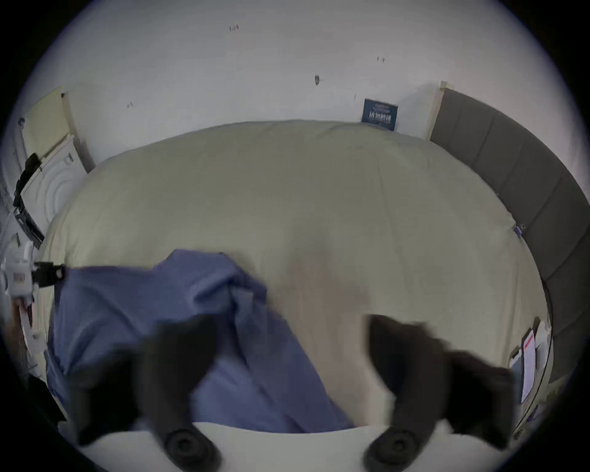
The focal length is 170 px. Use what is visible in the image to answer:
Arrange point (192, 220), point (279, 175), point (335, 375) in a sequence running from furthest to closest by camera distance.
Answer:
1. point (279, 175)
2. point (192, 220)
3. point (335, 375)

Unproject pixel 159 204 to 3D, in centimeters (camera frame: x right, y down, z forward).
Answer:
(-23.7, -5.6, 24.2)

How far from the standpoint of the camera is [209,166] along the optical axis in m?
0.299

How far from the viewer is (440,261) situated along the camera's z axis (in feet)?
0.560

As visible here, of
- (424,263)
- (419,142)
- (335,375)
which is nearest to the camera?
(335,375)

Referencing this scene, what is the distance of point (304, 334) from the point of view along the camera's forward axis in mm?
140

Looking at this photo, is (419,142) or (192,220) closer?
(192,220)

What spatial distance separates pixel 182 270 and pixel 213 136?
39.2 centimetres

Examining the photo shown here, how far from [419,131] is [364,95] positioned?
35.8cm

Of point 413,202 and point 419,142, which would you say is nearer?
point 413,202

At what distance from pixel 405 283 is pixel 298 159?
0.257 meters

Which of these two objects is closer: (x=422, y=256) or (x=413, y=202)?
(x=422, y=256)

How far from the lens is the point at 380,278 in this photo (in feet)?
0.544

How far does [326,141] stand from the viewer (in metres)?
0.344

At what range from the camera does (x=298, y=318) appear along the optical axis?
148mm

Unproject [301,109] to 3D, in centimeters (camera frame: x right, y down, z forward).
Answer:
(2.6, -53.9, 61.7)

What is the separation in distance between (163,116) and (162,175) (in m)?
0.622

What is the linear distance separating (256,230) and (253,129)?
354mm

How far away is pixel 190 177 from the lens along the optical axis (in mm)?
282

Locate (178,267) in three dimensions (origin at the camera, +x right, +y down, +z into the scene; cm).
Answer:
(-16.4, 4.3, 20.8)

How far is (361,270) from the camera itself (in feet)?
0.562

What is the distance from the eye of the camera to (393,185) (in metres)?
0.250

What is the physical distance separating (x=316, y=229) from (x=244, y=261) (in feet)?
0.296
